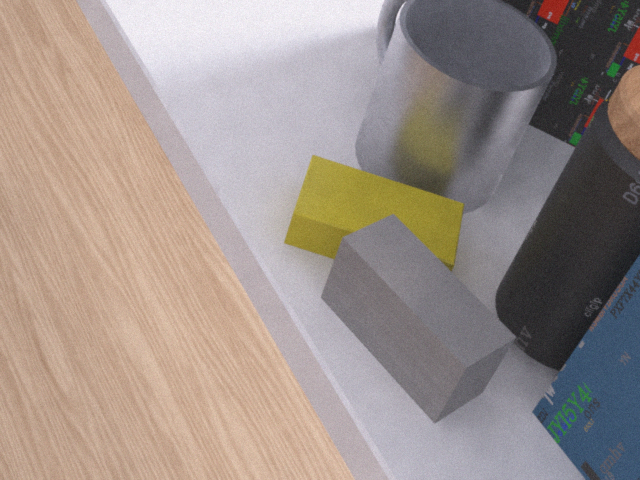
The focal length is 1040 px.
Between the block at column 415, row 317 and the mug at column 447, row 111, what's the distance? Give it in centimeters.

approx. 11 cm

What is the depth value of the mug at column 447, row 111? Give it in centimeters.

approx. 50 cm

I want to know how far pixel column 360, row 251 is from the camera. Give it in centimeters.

approx. 46 cm

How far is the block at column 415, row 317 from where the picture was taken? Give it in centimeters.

approx. 44 cm

